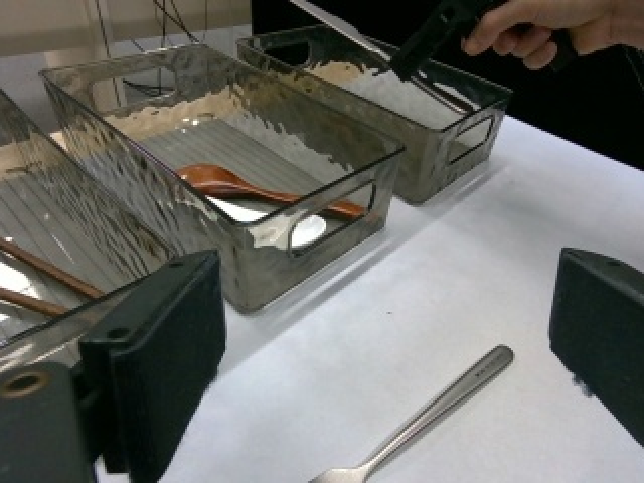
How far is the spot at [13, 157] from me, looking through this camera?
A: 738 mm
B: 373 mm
B

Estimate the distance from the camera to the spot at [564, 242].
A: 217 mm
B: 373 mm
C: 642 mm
B

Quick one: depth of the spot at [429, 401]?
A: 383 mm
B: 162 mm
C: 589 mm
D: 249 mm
D

